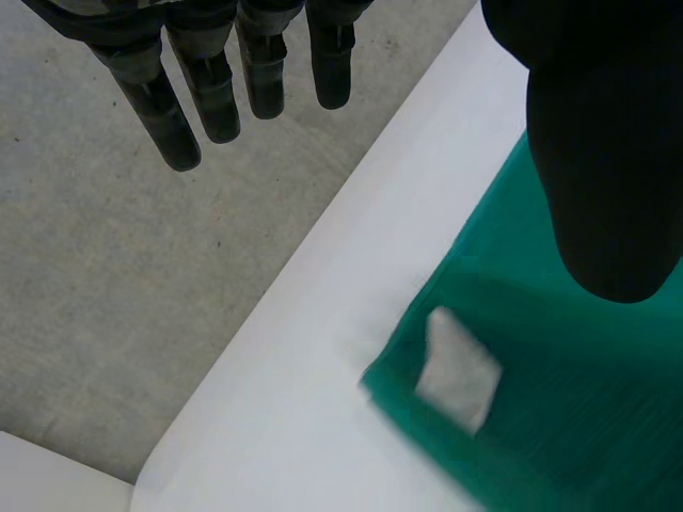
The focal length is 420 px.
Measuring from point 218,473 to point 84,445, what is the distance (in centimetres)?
32.4

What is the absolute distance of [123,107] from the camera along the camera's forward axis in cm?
55.6

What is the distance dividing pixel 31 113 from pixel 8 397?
0.371 metres

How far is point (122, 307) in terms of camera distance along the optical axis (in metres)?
0.584

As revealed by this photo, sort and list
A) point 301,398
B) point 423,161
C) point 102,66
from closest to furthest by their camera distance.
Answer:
point 301,398 < point 423,161 < point 102,66

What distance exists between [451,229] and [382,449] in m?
0.164

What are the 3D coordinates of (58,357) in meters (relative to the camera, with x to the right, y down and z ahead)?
(-0.386, 0.134, 0.564)

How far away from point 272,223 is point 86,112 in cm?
28.3

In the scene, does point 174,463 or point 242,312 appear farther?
point 242,312

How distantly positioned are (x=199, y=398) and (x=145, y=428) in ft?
0.348

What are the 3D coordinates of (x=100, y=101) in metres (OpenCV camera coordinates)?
(-0.318, -0.208, 0.546)

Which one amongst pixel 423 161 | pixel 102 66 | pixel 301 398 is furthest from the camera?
pixel 102 66

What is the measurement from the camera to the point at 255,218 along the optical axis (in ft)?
2.080

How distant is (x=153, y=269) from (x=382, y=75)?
0.466m

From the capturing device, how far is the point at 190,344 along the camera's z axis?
622 millimetres

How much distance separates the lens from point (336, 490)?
0.807 feet

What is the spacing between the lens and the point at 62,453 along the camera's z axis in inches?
22.66

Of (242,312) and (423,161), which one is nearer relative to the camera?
(423,161)

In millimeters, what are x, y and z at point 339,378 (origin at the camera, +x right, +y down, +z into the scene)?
(-2, 90, 316)

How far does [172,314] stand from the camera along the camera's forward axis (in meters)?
0.608

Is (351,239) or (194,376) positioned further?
(194,376)

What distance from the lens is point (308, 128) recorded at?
2.121 ft

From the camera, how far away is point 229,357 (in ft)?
1.922
